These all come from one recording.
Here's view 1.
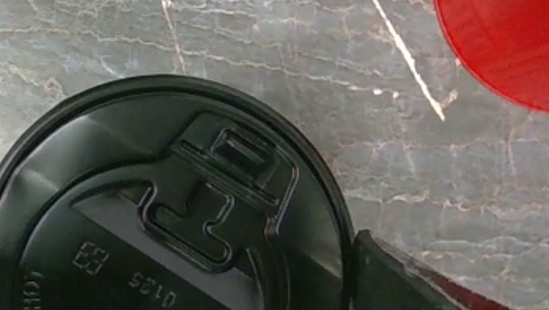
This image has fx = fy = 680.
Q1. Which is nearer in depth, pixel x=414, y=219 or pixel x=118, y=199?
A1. Pixel x=118, y=199

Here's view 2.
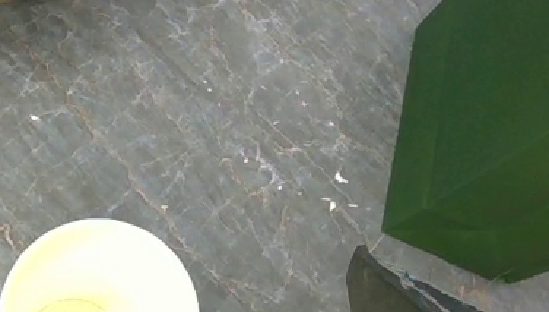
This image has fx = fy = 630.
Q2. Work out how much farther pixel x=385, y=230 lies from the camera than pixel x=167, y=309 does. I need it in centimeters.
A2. 17.4 cm

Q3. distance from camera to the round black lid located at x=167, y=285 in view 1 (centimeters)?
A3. 14.5 cm

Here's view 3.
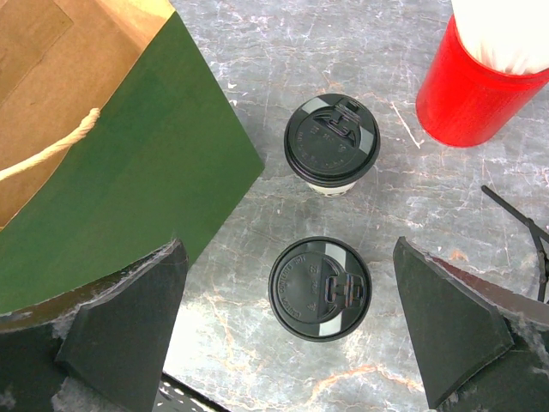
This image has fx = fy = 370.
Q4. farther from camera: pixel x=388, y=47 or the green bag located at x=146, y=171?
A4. Pixel x=388, y=47

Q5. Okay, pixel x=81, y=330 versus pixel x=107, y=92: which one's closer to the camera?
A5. Pixel x=81, y=330

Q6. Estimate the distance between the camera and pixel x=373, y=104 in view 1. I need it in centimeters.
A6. 27.6 cm

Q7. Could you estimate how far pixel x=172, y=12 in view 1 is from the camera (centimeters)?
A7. 26.6 cm

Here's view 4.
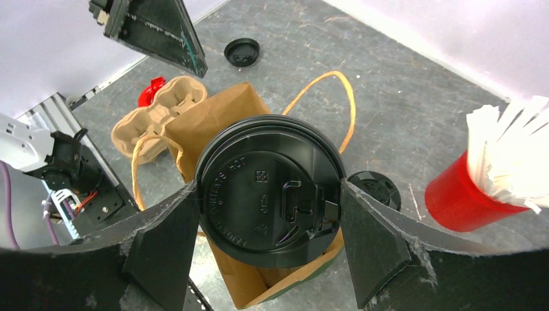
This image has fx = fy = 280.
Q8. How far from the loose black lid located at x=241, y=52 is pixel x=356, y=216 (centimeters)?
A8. 68.3 cm

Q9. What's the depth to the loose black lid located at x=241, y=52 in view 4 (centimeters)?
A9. 72.2 cm

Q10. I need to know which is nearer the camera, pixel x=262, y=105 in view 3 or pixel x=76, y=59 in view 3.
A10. Pixel x=76, y=59 in view 3

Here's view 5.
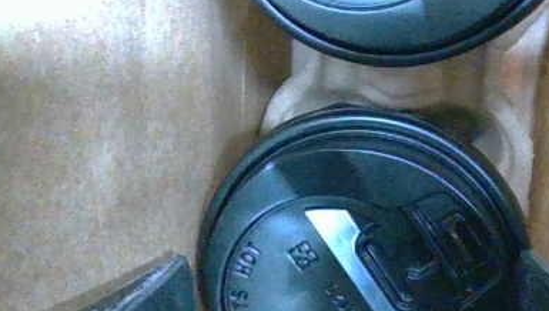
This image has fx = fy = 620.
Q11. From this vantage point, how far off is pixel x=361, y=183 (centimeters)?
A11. 15.2 cm

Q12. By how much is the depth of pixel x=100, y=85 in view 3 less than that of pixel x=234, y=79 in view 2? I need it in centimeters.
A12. 16.4 cm

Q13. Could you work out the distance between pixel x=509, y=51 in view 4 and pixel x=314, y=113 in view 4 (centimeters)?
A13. 39.9 cm

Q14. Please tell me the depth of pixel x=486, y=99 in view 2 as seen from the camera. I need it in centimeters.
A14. 42.6 cm

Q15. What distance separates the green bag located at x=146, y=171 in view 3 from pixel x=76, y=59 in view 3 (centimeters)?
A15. 11.2 cm

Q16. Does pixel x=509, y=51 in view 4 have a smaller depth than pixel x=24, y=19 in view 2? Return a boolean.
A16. False

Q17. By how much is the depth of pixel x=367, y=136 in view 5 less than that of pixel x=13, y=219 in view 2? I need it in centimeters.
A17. 22.0 cm

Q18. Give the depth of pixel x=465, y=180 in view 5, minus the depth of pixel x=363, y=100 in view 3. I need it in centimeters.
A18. -32.0 cm

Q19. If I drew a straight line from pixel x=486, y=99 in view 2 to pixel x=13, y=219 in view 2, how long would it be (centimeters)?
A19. 30.7 cm

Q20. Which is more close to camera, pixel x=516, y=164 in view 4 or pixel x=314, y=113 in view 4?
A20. Pixel x=516, y=164 in view 4

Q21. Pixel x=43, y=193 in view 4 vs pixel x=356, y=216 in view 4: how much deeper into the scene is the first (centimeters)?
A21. 49.0 cm

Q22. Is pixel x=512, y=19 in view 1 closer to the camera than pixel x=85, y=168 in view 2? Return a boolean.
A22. True

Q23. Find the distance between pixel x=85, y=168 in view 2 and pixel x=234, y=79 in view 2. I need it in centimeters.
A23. 14.1 cm

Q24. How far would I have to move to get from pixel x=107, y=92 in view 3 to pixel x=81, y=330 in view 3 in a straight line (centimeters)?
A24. 30.3 cm

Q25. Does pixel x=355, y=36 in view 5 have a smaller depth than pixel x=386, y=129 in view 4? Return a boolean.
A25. True

